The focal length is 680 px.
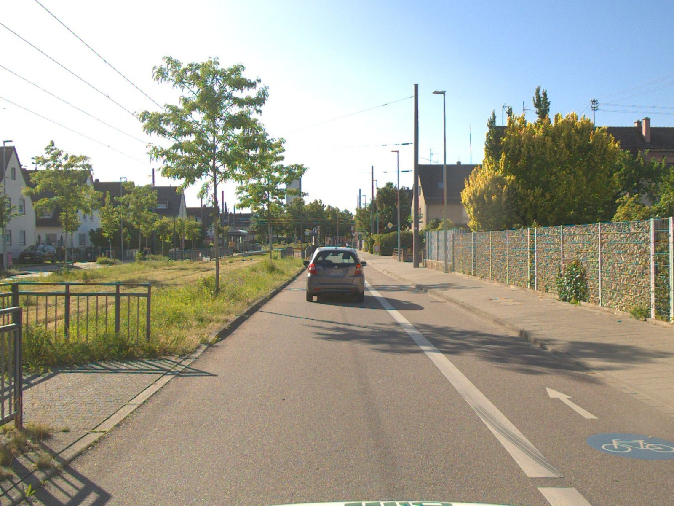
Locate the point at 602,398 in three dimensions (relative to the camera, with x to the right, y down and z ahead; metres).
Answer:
(2.89, 1.51, 7.30)

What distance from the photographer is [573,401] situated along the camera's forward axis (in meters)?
7.12

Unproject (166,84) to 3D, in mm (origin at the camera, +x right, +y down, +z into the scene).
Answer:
(-4274, -4018, 17220)

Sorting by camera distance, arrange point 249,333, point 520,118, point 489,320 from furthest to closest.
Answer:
point 520,118 > point 489,320 > point 249,333

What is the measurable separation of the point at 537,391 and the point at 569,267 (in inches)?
397

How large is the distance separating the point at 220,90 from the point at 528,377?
40.5ft

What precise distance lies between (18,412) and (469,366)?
5.68 metres

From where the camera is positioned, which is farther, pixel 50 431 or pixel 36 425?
pixel 36 425

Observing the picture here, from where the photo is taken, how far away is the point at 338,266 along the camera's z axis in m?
18.5

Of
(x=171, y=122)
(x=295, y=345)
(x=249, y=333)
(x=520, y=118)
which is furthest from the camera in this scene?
(x=520, y=118)

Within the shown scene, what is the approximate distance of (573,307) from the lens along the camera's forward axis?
51.2 ft

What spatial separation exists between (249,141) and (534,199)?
16.8 m

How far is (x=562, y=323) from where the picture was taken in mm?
13019

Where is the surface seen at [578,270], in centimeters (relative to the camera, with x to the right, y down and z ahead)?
(590, 41, 1646)

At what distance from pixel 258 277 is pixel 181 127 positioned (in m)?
11.5

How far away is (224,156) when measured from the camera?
55.4 ft

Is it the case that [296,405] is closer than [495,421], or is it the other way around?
[495,421]

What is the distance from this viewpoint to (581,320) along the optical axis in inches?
526

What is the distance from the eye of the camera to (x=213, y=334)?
1168 centimetres

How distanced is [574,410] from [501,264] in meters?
17.9

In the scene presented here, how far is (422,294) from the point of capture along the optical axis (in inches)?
898

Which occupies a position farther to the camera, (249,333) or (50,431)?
(249,333)

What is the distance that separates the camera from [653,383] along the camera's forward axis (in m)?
7.95
